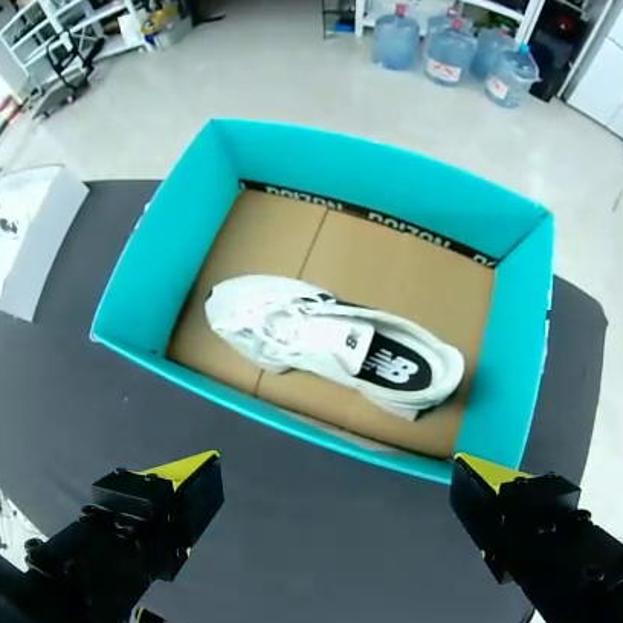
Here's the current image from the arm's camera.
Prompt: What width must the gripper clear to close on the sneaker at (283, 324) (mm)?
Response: 72 mm

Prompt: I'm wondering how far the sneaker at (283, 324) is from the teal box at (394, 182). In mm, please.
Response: 202 mm

